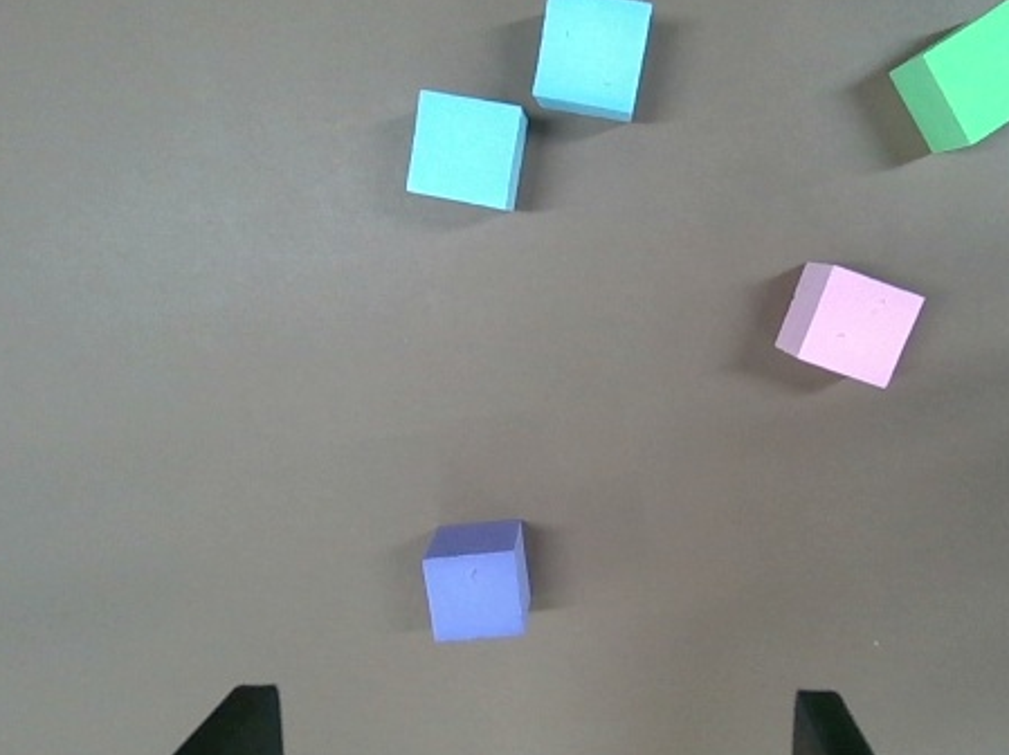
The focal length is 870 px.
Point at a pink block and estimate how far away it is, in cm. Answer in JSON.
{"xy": [846, 322], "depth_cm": 52.6}
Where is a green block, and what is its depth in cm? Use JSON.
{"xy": [960, 88], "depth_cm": 49.9}
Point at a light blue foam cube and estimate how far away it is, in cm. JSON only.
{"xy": [477, 571], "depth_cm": 56.5}
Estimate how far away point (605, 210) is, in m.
0.57
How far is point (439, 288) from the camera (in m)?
0.59
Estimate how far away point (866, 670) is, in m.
0.64
